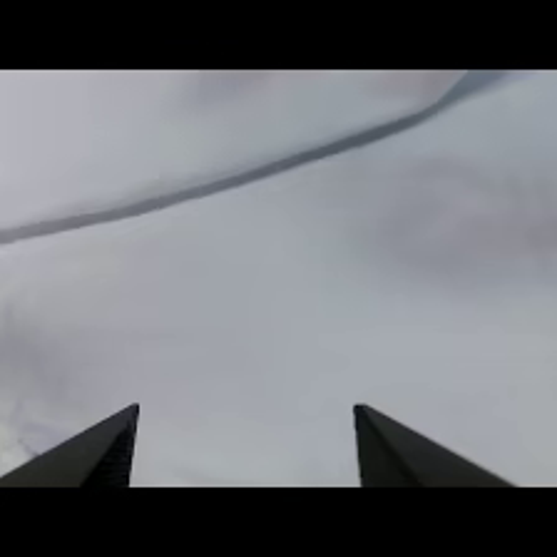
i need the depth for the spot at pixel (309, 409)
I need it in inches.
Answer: 10.3 in
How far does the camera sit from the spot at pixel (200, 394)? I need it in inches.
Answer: 12.2 in
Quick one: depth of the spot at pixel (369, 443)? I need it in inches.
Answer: 7.1 in
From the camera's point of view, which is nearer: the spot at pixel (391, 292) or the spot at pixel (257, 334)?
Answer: the spot at pixel (391, 292)
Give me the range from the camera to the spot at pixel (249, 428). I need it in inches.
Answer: 11.6 in
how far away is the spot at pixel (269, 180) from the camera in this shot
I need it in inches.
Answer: 9.0 in
